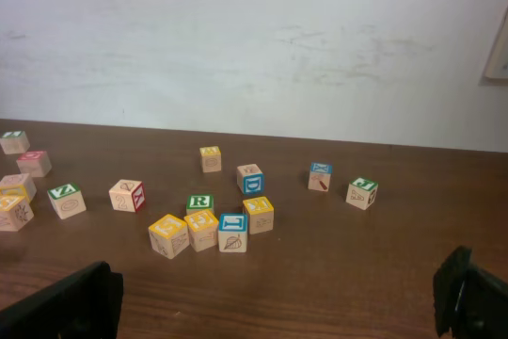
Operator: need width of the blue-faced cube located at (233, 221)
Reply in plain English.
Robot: The span of the blue-faced cube located at (233, 221) from edge to edge is 3.0 centimetres.
